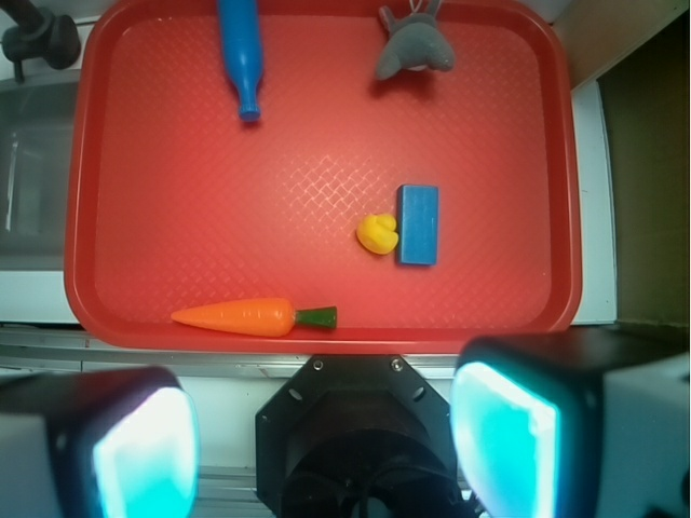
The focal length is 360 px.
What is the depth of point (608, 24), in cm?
24.2
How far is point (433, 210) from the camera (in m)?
0.27
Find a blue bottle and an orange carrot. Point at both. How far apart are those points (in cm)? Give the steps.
Blue bottle: pixel (240, 55), depth ~ 26.3 cm
Orange carrot: pixel (243, 317), depth ~ 25.6 cm
Difference across the image ~ 19.7 cm
Depth difference = 26.3 - 25.6 = 0.7 cm
Total distance = sqrt(difference across the image**2 + depth difference**2) = sqrt(19.7**2 + 0.7**2) = 19.7 cm
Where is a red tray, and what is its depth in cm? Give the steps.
Location: (174, 194)
Edge pixels: (70, 176), (577, 176)
Apparent size = 577 - 70 = 507 px
True size ~ 40.9 cm
Depth = focal length * true size / apparent size = 360 * 40.9 / 507 = 29.0 cm
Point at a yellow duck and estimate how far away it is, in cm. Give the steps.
Location: (377, 233)
Edge pixels: (357, 237), (398, 233)
Apparent size = sqrt((398 - 357)**2 + (237 - 233)**2) = 41 px
True size ~ 3.1 cm
Depth = focal length * true size / apparent size = 360 * 3.1 / 41 = 27.2 cm
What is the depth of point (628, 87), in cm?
27.2
